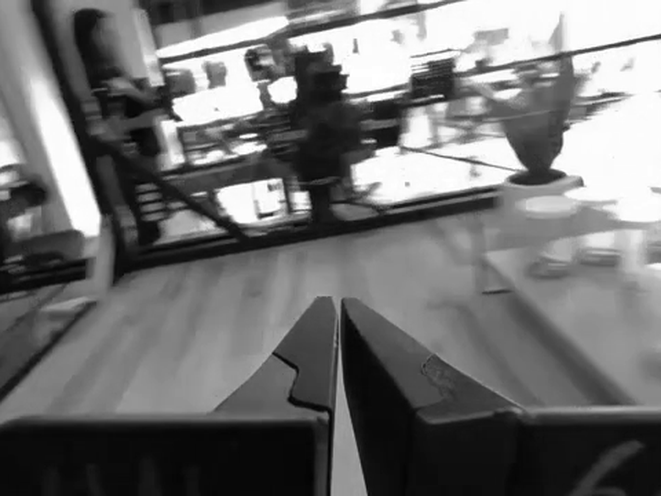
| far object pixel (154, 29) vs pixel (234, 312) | pixel (154, 29) |
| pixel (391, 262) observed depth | 24.3 in |
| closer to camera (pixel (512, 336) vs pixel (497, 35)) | pixel (512, 336) |
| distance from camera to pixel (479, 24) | 110.7 in |
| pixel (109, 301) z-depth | 26.2 in |
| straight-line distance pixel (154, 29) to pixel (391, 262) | 117.6 in |
